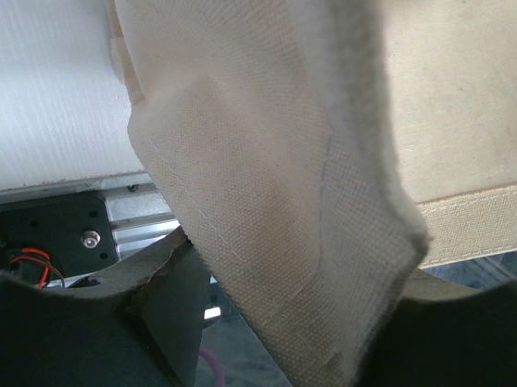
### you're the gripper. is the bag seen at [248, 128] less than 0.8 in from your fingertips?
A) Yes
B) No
B

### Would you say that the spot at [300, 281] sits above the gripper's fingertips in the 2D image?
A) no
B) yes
A

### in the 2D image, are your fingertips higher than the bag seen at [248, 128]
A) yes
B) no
B

